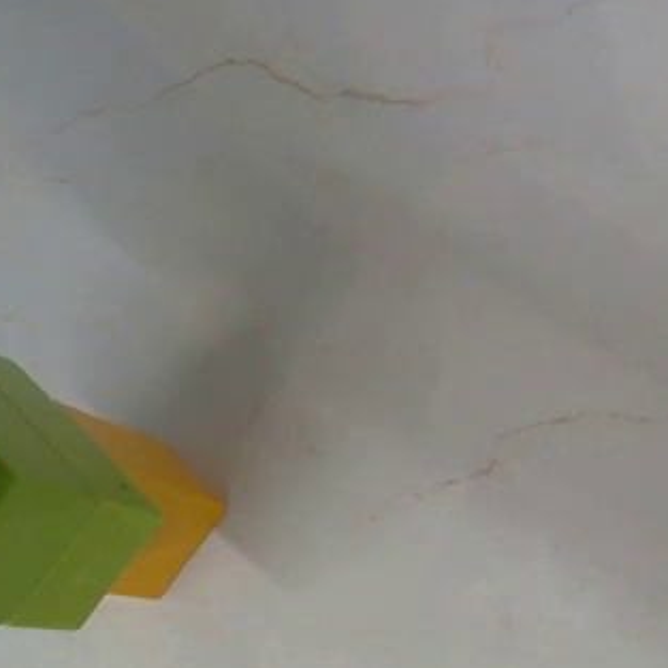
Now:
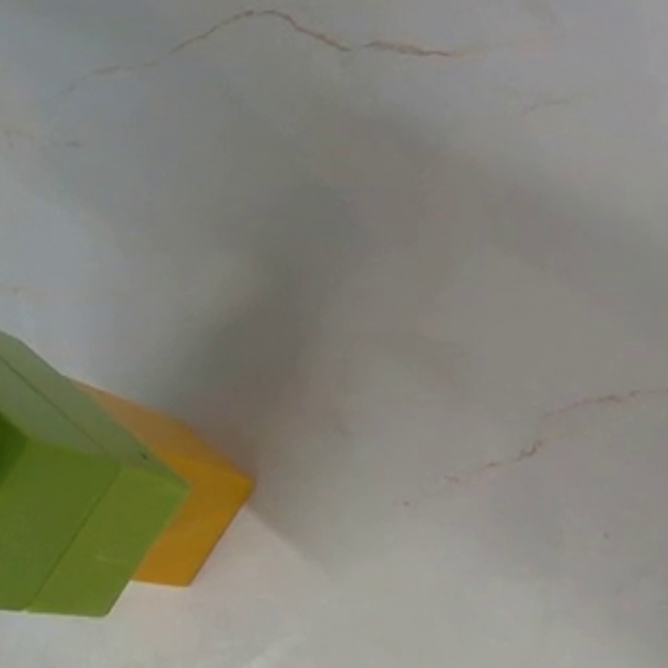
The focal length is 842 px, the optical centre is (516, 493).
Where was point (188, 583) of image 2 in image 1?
[161, 596]
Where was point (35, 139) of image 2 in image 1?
[25, 176]
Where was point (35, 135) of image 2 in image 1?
[25, 172]
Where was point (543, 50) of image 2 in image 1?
[501, 100]
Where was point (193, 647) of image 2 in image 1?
[171, 654]
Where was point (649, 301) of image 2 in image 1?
[596, 331]
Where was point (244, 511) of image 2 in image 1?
[214, 533]
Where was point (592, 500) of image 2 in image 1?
[543, 513]
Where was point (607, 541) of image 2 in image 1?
[557, 550]
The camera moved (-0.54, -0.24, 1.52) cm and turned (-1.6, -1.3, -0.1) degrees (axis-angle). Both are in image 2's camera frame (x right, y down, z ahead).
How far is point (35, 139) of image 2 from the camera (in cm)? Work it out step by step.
In image 1: (25, 176)
Lens distortion: too large to triangulate
Depth by eye ≈ 25.3 cm
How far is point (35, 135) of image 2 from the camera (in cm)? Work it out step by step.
In image 1: (25, 172)
Lens distortion: too large to triangulate
Depth by eye ≈ 25.3 cm
